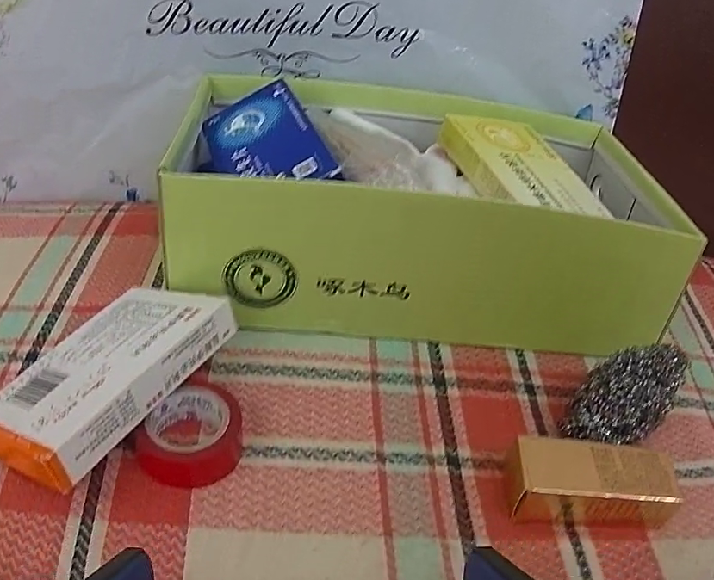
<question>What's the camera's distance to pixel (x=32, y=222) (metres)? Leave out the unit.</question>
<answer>0.395</answer>
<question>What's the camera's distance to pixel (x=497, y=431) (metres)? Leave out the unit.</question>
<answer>0.294</answer>
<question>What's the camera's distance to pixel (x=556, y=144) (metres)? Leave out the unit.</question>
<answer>0.436</answer>
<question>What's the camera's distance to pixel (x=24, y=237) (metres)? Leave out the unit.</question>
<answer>0.378</answer>
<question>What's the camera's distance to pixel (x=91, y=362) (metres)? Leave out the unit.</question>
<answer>0.253</answer>
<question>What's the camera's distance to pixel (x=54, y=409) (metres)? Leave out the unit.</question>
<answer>0.228</answer>
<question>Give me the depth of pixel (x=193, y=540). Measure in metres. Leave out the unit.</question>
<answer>0.225</answer>
